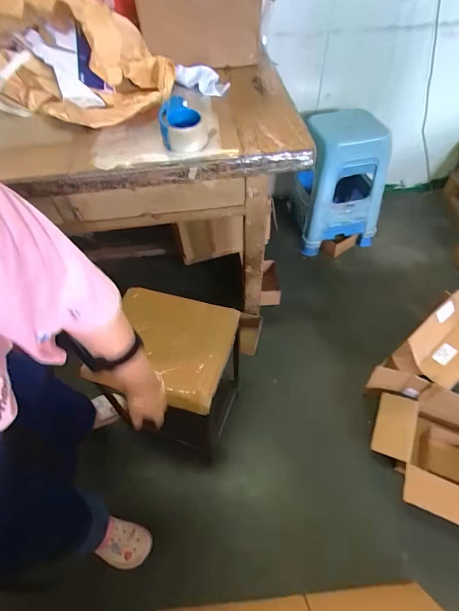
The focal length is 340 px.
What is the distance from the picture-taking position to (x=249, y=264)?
44.04 inches

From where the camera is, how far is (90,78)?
31.98 inches

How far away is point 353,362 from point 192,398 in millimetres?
827

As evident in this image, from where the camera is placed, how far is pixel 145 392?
49.3 cm

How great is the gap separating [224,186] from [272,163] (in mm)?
136

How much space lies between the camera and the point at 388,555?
37.46 inches

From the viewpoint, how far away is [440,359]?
1.06m

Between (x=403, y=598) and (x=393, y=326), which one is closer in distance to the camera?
(x=403, y=598)

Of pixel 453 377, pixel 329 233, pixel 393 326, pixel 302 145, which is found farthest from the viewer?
pixel 329 233

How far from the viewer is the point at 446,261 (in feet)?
4.83

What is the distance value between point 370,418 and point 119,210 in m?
1.04

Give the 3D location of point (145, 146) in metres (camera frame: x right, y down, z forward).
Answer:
(-0.189, -0.355, 0.751)

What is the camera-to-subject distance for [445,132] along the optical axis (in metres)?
2.09

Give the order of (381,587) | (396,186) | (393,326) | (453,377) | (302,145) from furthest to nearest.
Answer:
(396,186) > (393,326) > (453,377) > (381,587) > (302,145)

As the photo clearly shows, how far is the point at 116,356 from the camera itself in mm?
444

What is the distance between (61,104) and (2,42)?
219 mm

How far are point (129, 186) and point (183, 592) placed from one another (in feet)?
3.59

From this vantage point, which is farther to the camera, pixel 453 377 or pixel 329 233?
pixel 329 233

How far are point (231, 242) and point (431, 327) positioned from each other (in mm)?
747

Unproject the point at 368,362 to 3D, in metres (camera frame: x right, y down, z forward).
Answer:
(0.553, 0.227, 1.335)

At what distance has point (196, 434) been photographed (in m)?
1.00

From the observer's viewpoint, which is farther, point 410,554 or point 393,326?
point 393,326

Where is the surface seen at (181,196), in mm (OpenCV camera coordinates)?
(-120, -274, 845)
